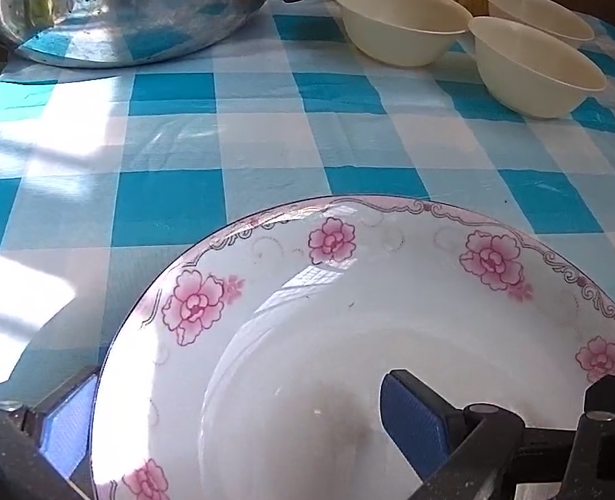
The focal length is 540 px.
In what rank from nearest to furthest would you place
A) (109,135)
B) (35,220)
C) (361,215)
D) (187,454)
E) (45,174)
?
1. (187,454)
2. (361,215)
3. (35,220)
4. (45,174)
5. (109,135)

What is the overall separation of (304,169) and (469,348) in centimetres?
14.8

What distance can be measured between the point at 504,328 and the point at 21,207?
0.748 ft

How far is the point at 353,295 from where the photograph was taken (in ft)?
0.599

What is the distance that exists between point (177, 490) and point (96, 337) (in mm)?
91

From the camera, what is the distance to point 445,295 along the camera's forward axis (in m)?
0.185

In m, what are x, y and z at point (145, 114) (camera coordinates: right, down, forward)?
(-0.097, -0.083, 0.312)

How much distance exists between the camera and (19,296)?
208 mm

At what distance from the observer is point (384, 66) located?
39.4 centimetres

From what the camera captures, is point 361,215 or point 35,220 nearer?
point 361,215

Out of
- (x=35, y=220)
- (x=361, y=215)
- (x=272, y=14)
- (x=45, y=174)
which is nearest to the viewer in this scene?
(x=361, y=215)

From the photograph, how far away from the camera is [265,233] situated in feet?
0.575

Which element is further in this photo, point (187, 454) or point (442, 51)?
point (442, 51)

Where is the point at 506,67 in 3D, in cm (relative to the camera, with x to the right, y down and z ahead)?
(13.8, -12.3, 33.7)

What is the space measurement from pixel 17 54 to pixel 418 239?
1.003ft

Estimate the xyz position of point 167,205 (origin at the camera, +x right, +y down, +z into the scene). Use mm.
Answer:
(-68, -22, 259)

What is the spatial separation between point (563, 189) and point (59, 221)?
29.3cm

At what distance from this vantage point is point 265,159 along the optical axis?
0.294 meters

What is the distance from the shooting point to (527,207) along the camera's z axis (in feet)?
0.972

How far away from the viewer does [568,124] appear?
377mm

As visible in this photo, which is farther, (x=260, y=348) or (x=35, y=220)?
(x=35, y=220)

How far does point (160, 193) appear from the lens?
26.5cm

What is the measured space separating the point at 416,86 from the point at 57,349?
0.991 feet
